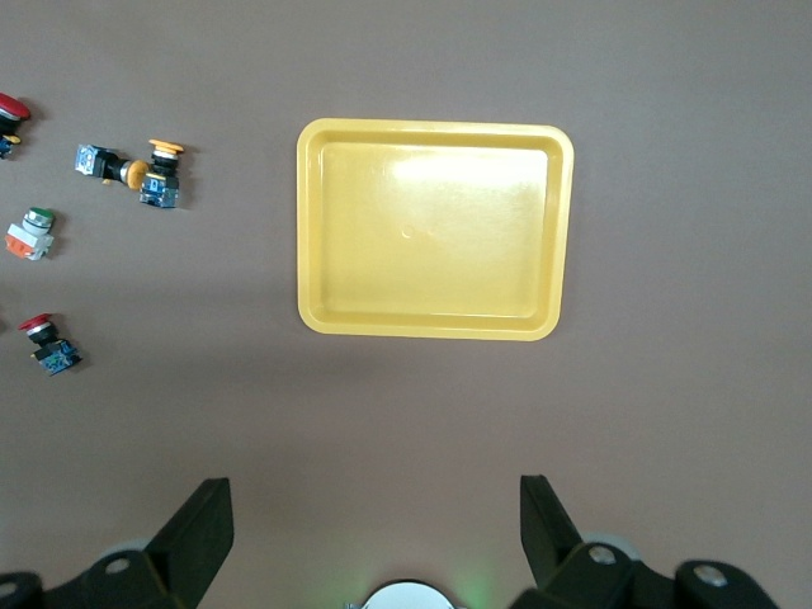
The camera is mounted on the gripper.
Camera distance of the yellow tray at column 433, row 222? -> Close to 631 millimeters.
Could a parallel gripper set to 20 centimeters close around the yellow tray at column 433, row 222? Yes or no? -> no
